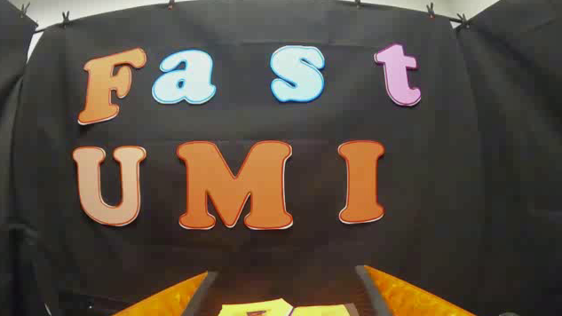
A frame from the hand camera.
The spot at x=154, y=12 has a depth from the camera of 1172 millimeters.
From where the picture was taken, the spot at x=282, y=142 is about 1034 millimeters away.
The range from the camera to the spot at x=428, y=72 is 1148 millimeters.
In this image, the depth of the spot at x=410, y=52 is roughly 1170 millimeters.
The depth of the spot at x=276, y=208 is 976 millimeters.
